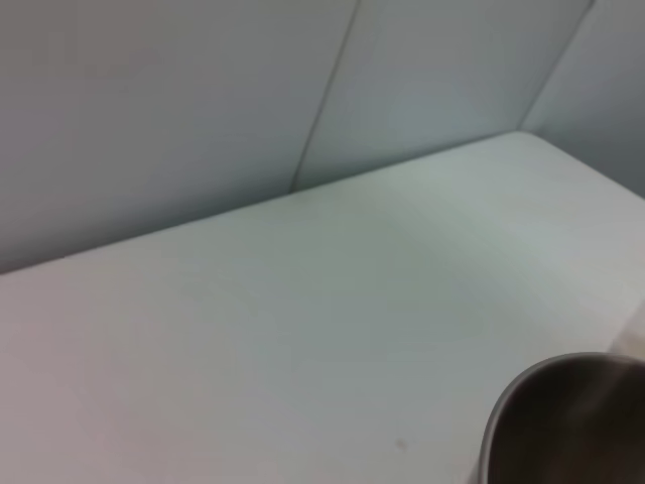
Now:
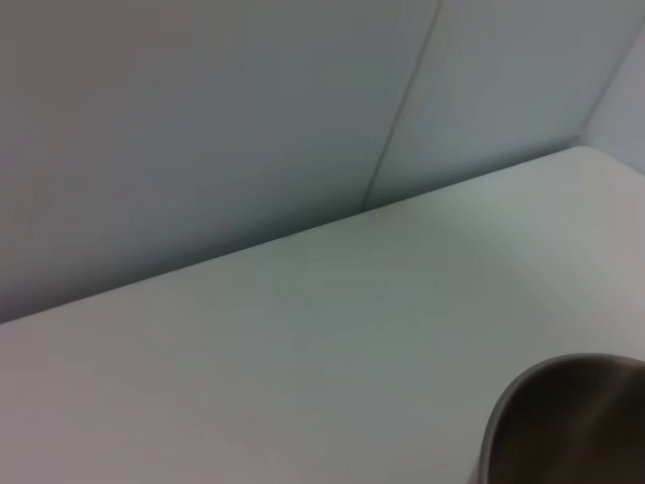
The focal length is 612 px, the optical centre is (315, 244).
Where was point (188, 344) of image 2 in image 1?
[81, 340]
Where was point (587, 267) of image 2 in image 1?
[518, 252]
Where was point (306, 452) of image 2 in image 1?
[209, 455]
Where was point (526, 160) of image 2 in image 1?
[463, 146]
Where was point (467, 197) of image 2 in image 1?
[400, 181]
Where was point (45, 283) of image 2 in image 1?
out of view
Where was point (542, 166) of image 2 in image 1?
[478, 152]
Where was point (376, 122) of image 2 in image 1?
[299, 100]
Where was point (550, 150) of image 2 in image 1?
[487, 136]
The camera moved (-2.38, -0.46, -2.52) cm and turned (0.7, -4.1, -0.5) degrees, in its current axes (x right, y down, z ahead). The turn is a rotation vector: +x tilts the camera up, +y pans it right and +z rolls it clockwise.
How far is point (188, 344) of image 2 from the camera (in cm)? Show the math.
Match in image 1: (81, 340)
Lens distortion: small
With the camera's turn undone = (81, 340) rotated by (-0.7, 4.1, 0.5) degrees = (129, 343)
Parallax in x = 129 − 188 = -59 px
Pixels from centre = 129 − 315 = -186 px
Depth = (focal length × move right − pixels from centre × move ahead) / parallax = (612 × (-2.38) − (-186) × (-2.52)) / (-59) = (-1456.56 − 468.72) / (-59) = -1925.28 / (-59) = 32.6 cm
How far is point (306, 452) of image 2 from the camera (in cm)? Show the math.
Match in image 1: (209, 455)
Lens distortion: small
With the camera's turn undone = (209, 455) rotated by (-0.7, 4.1, 0.5) degrees = (251, 461)
Parallax in x = 251 − 306 = -55 px
Pixels from centre = 251 − 315 = -64 px
Depth = (focal length × move right − pixels from centre × move ahead) / parallax = (612 × (-2.38) − (-64) × (-2.52)) / (-55) = (-1456.56 − 161.28) / (-55) = -1617.84 / (-55) = 29.4 cm
